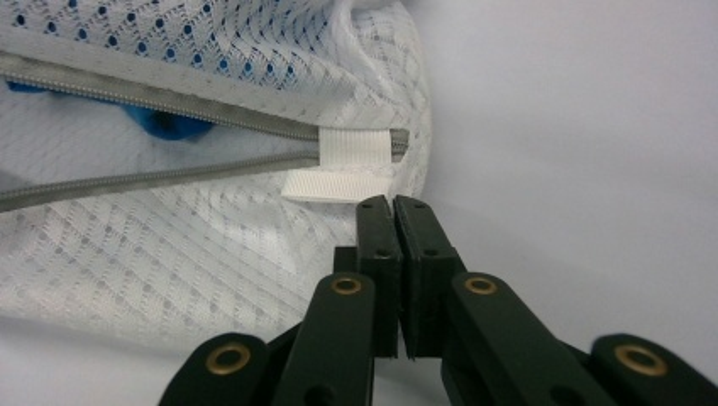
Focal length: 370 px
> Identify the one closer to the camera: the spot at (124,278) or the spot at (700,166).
spot at (124,278)
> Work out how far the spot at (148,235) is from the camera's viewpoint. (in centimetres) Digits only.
11.4
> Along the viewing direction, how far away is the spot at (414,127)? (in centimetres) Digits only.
12.4
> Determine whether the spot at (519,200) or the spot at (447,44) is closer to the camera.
spot at (519,200)
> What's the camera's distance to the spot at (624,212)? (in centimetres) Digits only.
11.8
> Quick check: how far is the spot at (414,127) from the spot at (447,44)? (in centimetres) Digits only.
6.0
